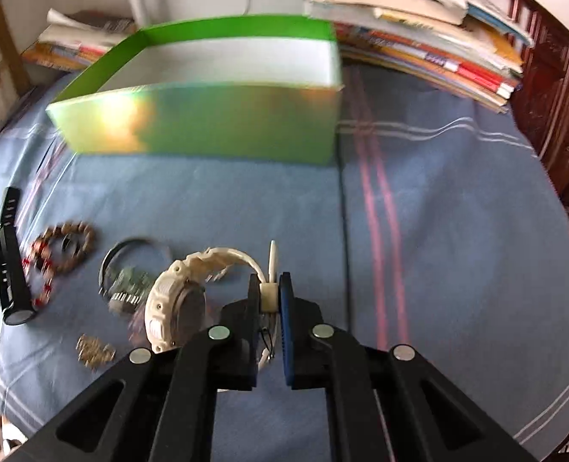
> Of the spot at (152, 283) and the white watch at (176, 303), is the latter farther from the camera?
No
> Tell me if the spot at (183, 231) is nearer to the camera than 40 cm.
Yes
> Quick one: depth of the spot at (241, 125), in cm?
About 17.6 cm
> The spot at (486, 216) — depth, in cm?
About 18.2 cm
